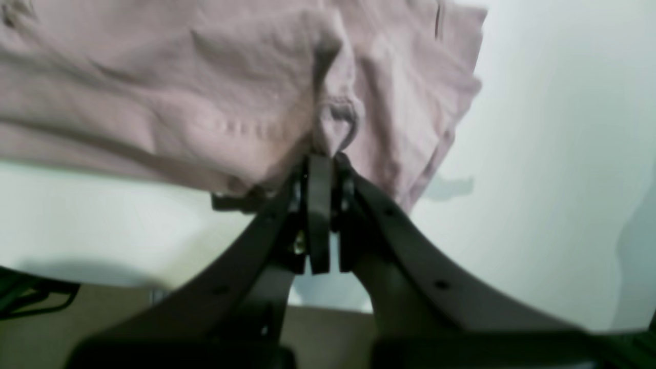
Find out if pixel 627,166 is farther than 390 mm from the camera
no
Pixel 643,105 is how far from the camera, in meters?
0.244 m
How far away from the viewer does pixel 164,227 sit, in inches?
6.9 in
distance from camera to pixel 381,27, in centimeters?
15.8 cm
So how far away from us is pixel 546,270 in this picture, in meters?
0.243 m
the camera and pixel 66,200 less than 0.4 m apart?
yes
